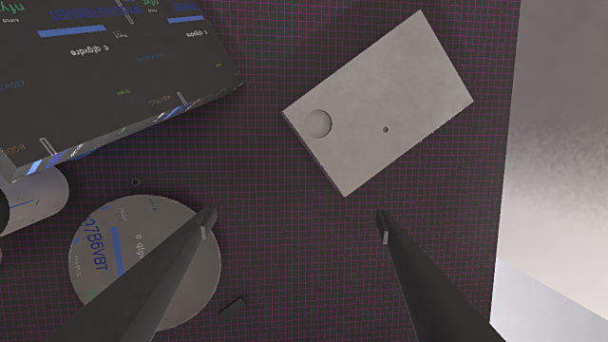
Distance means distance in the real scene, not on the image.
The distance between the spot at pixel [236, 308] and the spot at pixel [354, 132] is 29.0 centimetres.
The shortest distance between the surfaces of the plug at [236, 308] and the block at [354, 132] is 19.4 centimetres.
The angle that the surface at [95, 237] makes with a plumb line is 62 degrees.
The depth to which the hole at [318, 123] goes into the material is 1.2 centimetres.
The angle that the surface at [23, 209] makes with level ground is 90 degrees.
